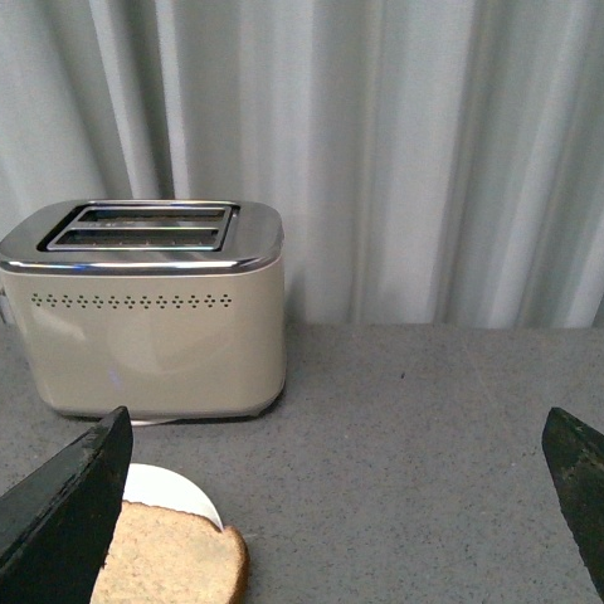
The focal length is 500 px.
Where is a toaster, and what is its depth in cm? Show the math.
Position in the image: (154, 327)
Edges: (13, 312), (283, 312)
Size in pixels = 283 - 13 = 270 px
Actual size ~ 23.6 cm
Distance = focal length * actual size / size in pixels = 500 * 23.6 / 270 = 43.7 cm
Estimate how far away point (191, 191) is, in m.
0.592
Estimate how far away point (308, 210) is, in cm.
59.3
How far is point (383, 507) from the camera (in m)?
0.413
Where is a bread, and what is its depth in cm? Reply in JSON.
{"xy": [170, 570], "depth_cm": 34.4}
